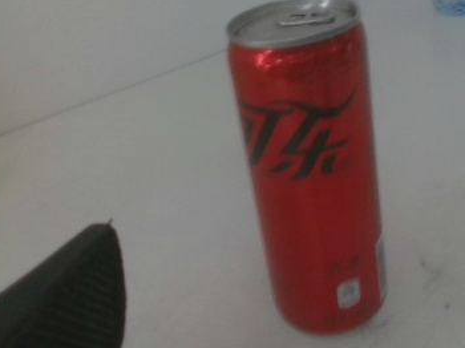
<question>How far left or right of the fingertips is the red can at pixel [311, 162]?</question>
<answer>right by 0.007 metres</answer>
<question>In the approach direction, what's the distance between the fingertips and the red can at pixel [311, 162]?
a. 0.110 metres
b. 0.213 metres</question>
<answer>a. 0.110 metres</answer>
